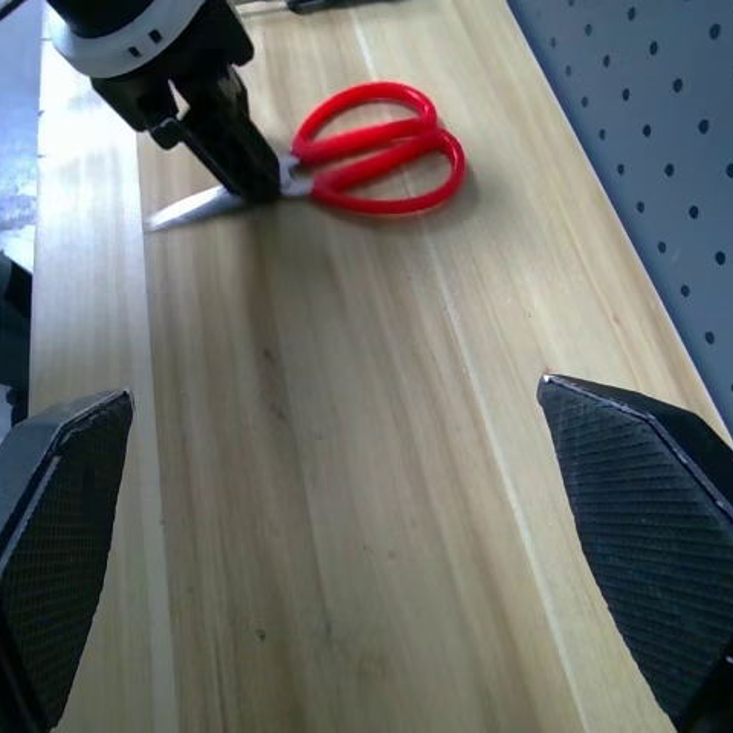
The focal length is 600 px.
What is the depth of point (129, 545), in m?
0.231
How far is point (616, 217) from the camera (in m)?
0.299
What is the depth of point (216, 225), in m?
0.299
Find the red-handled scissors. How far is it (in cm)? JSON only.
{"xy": [410, 138], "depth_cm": 32.1}
